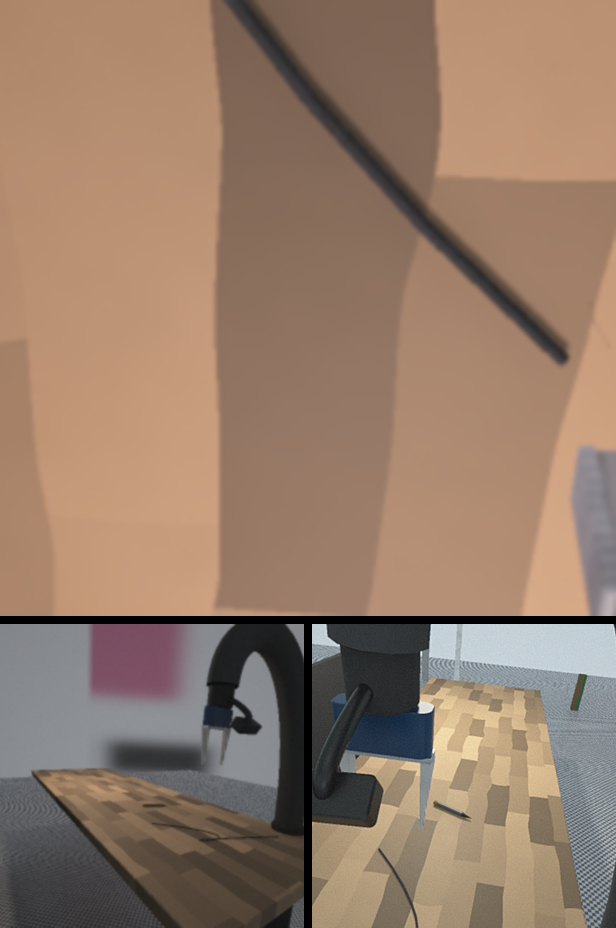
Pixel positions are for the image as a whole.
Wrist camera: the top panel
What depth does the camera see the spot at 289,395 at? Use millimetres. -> 363 mm.
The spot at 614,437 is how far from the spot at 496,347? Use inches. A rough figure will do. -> 2 in.
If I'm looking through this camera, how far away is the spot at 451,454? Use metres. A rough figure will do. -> 0.37 m.
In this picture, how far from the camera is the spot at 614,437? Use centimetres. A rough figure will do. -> 37 cm.
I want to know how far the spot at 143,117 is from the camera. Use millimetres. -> 314 mm.
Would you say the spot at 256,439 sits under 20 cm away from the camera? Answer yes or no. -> No.
